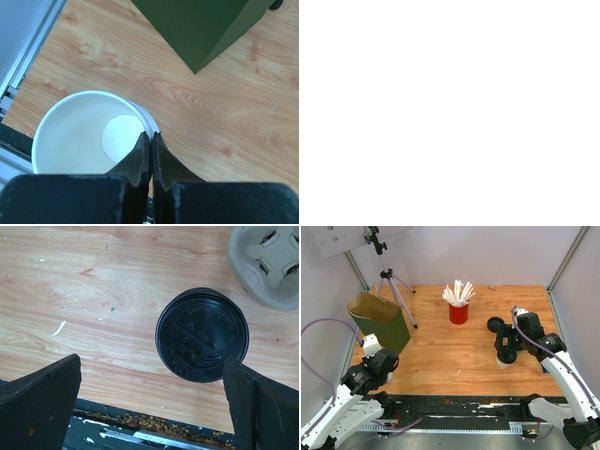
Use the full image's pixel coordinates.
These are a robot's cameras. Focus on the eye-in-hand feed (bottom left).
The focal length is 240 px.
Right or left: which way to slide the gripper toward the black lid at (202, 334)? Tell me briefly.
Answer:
Right, judging by the image.
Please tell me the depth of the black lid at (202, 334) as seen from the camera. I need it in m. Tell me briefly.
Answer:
The black lid at (202, 334) sits about 0.218 meters away.
